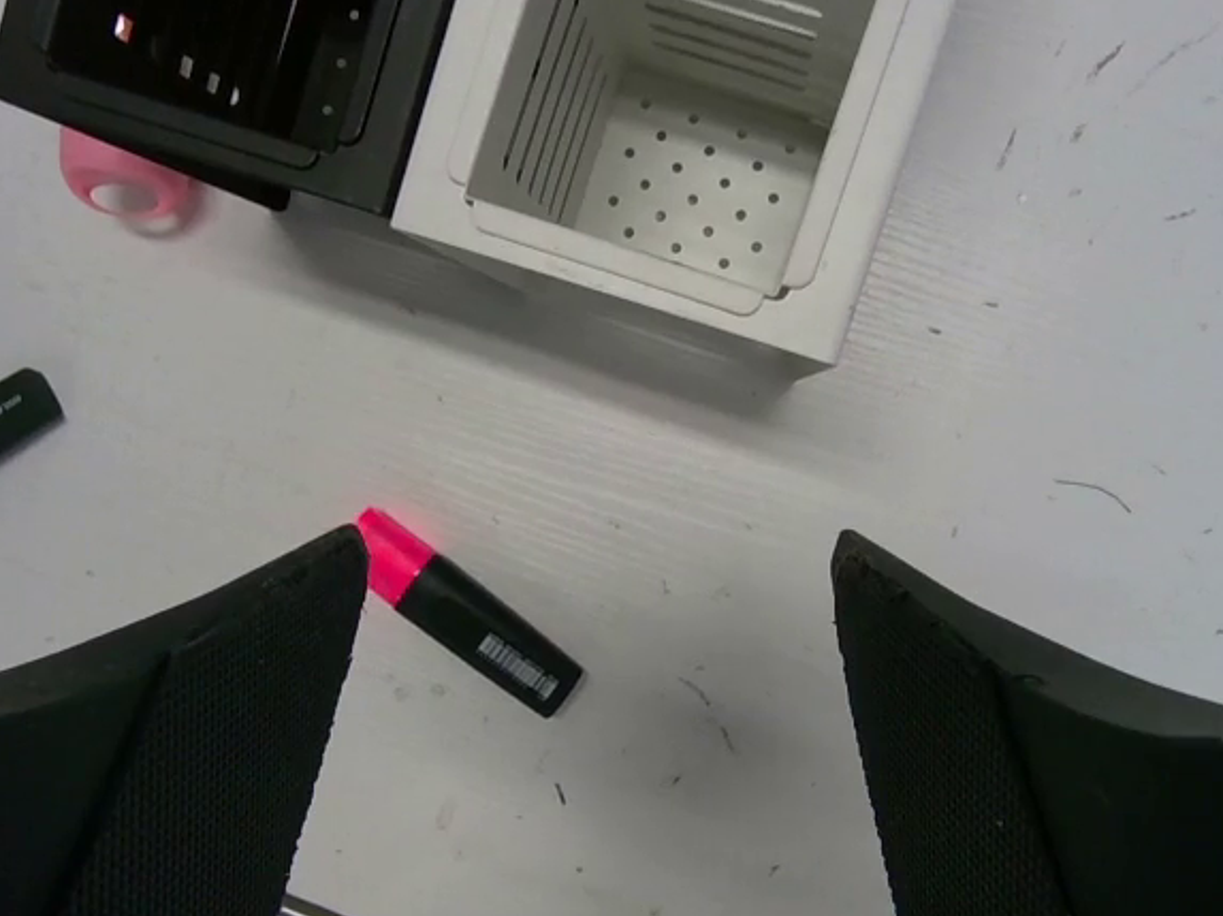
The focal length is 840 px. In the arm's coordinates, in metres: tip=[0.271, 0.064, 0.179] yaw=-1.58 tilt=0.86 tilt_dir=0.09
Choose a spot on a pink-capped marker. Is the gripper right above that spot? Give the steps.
Pink-capped marker: pixel (410, 577)
Spot straight below the gripper: (669, 479)
Offset right in the picture ≈ -0.096 m
Offset up in the picture ≈ -0.037 m
Picture right, in the arm's axes = (cos(yaw), sin(yaw)) = (cos(-1.58), sin(-1.58)) = (-0.009, -1.000)
Picture up, in the arm's axes = (-sin(yaw), cos(yaw)) = (1.000, -0.009)
Move = offset right * picture right + offset up * picture up = -0.096 * (-0.009, -1.000) + (-0.037) * (1.000, -0.009) = (-0.036, 0.096) m
Goal = tip + move = (0.271, 0.064) + (-0.036, 0.096) = (0.235, 0.160) m
Length of the move = sqrt((-0.036)^2 + 0.096^2) = 0.103 m
Lined up (within 0.02 m)? 0.103 >= 0.02, so no
